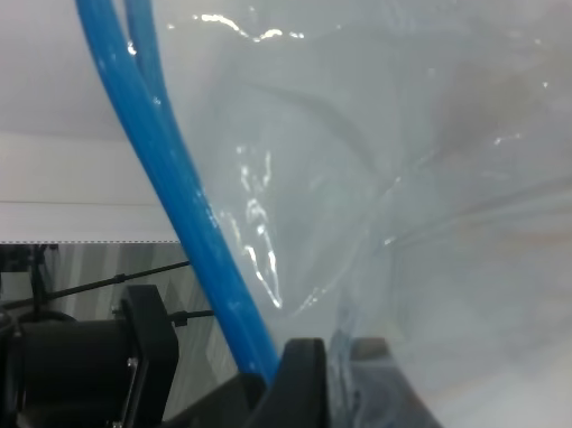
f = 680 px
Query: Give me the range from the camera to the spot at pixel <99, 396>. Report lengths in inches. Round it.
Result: I'd estimate 4 in.
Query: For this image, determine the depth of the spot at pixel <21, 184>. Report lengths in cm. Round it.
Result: Roughly 162 cm from the viewpoint.
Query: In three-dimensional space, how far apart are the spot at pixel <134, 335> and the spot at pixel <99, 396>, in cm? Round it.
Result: approx 53 cm
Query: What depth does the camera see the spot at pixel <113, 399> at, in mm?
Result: It's roughly 107 mm from the lens.
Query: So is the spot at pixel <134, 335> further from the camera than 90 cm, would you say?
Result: No
